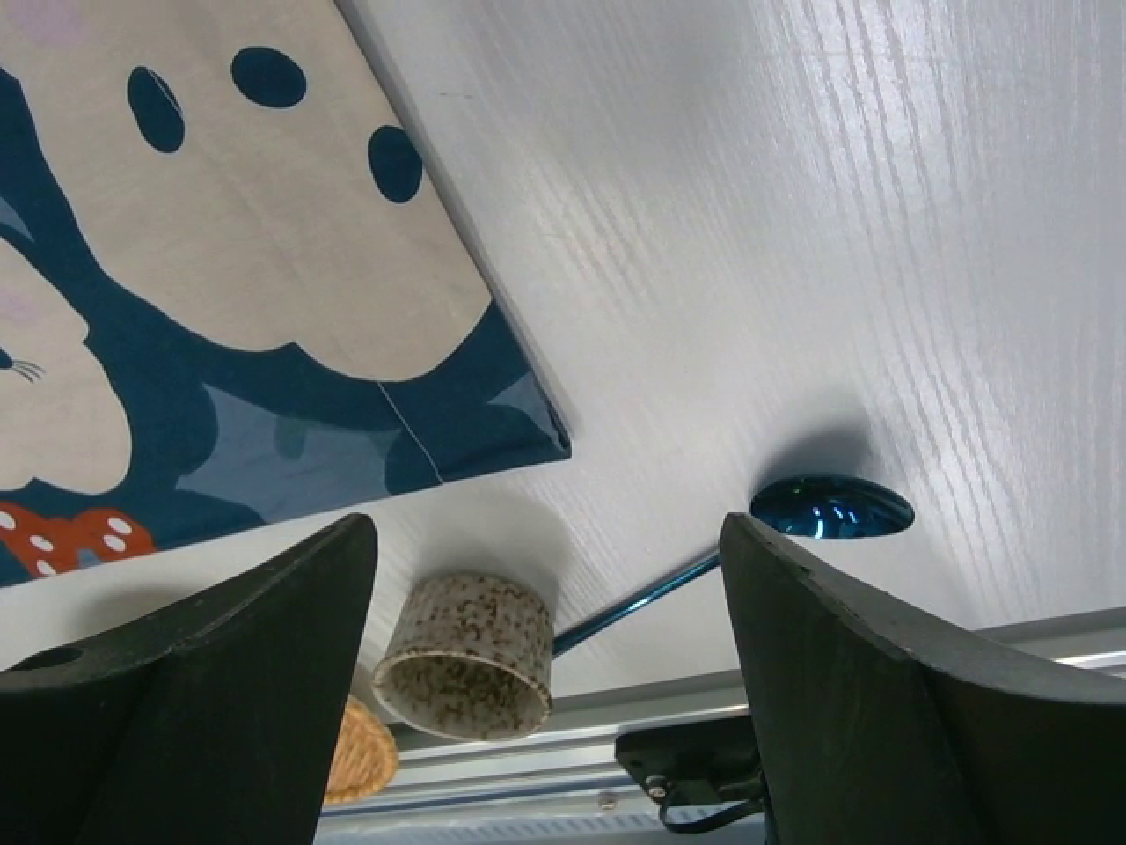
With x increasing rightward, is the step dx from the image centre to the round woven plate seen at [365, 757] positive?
no
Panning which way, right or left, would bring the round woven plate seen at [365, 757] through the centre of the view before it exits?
left
